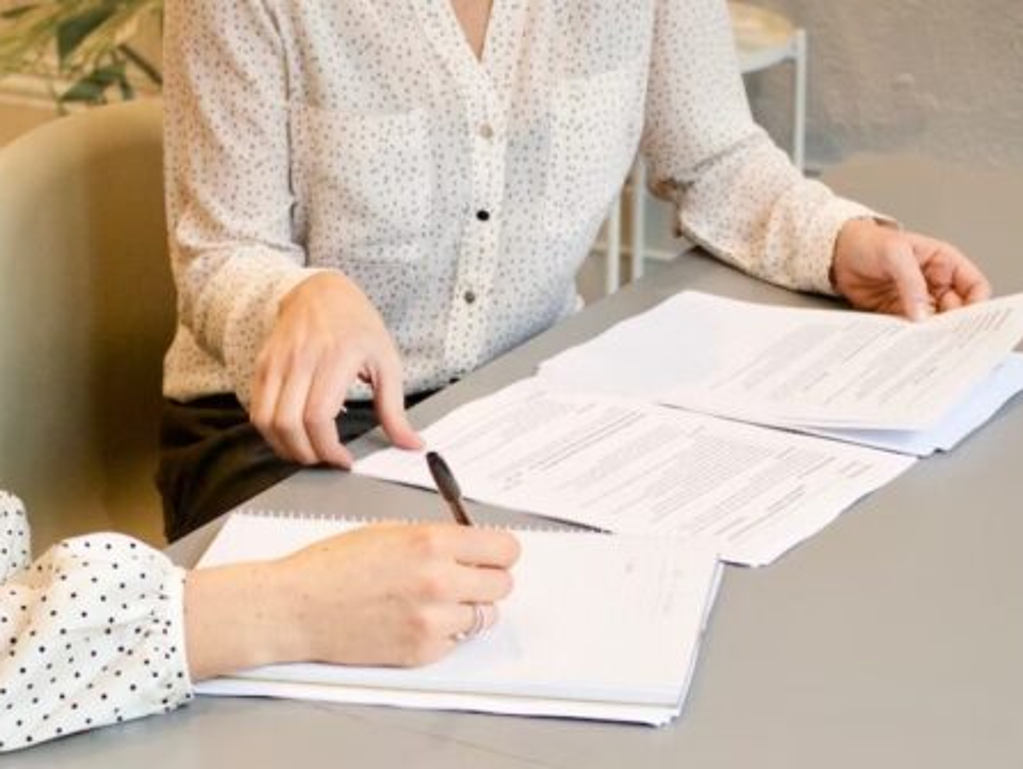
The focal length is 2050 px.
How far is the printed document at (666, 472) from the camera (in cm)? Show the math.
Edges: (426, 429), (840, 514)
Real span: about 26.1 cm
Apparent span = sqrt((840 - 426)^2 + (514 - 429)^2) = 423 px
Distance from the camera = focal length * real span / apparent span = 2050 * 26.1 / 423 = 126.5 cm
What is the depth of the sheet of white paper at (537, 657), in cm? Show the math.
Edges: (197, 561), (716, 598)
Real span: about 26.1 cm
Apparent span = sqrt((716 - 197)^2 + (598 - 561)^2) = 520 px
Distance from the camera = focal length * real span / apparent span = 2050 * 26.1 / 520 = 102.9 cm
